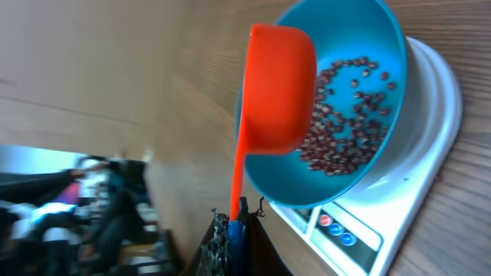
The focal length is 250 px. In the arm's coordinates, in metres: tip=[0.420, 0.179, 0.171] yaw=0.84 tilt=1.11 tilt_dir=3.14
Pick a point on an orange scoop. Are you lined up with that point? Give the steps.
Orange scoop: pixel (280, 61)
Going straight down, the gripper lands at: (425, 222)
Offset right in the image ≈ 0.021 m, after correcting for the viewing angle (in raw pixels, the point is left of the landing spot)
Offset up in the image ≈ 0.063 m
Image right, in the arm's axes = (cos(yaw), sin(yaw)) = (cos(0.84), sin(0.84)) = (0.667, 0.745)
Image up, in the arm's axes = (-sin(yaw), cos(yaw)) = (-0.745, 0.667)
Move = offset right × image right + offset up × image up = 0.021 × (0.667, 0.745) + 0.063 × (-0.745, 0.667) = (-0.033, 0.058) m
New position = tip + move = (0.420, 0.179) + (-0.033, 0.058) = (0.387, 0.237) m
Length of the move = √((-0.033)² + 0.058²) = 0.067 m
Lined up (within 0.02 m)? 0.067 ≥ 0.02, so no
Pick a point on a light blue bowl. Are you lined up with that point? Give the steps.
Light blue bowl: pixel (351, 29)
Going straight down, the gripper lands at: (425, 222)
Offset right in the image ≈ -0.004 m
Offset up in the image ≈ 0.155 m
Image right, in the arm's axes = (cos(yaw), sin(yaw)) = (cos(0.84), sin(0.84)) = (0.667, 0.745)
Image up, in the arm's axes = (-sin(yaw), cos(yaw)) = (-0.745, 0.667)
Move = offset right × image right + offset up × image up = -0.004 × (0.667, 0.745) + 0.155 × (-0.745, 0.667) = (-0.118, 0.100) m
New position = tip + move = (0.420, 0.179) + (-0.118, 0.100) = (0.302, 0.279) m
Length of the move = √((-0.118)² + 0.100²) = 0.155 m
Lined up (within 0.02 m)? 0.155 ≥ 0.02, so no
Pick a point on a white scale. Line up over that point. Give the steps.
White scale: pixel (357, 236)
Going straight down, the gripper lands at: (425, 222)
Offset right in the image ≈ -0.049 m
Offset up in the image ≈ -0.013 m
Image right, in the arm's axes = (cos(yaw), sin(yaw)) = (cos(0.84), sin(0.84)) = (0.667, 0.745)
Image up, in the arm's axes = (-sin(yaw), cos(yaw)) = (-0.745, 0.667)
Move = offset right × image right + offset up × image up = -0.049 × (0.667, 0.745) + (-0.013) × (-0.745, 0.667) = (-0.023, -0.045) m
New position = tip + move = (0.420, 0.179) + (-0.023, -0.045) = (0.397, 0.134) m
Length of the move = √((-0.023)² + (-0.045)²) = 0.051 m
Lined up already (within 0.02 m)? 0.051 ≥ 0.02, so no
